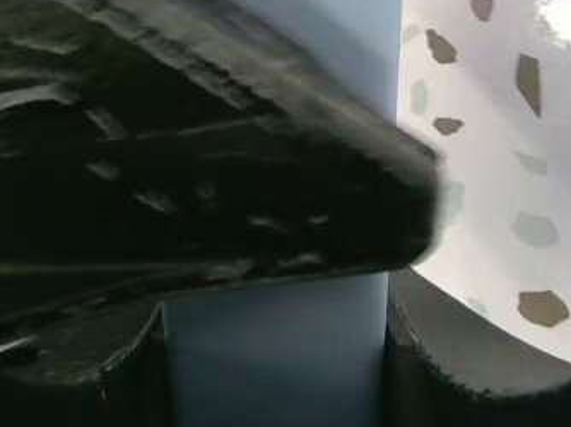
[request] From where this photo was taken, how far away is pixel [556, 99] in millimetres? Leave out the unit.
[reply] 189
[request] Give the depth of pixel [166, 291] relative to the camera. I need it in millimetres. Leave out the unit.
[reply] 68
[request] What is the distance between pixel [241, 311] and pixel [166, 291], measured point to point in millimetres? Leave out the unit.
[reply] 14
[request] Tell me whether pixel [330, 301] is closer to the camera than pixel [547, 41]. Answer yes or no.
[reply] yes
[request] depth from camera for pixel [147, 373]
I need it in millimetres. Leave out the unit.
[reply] 77
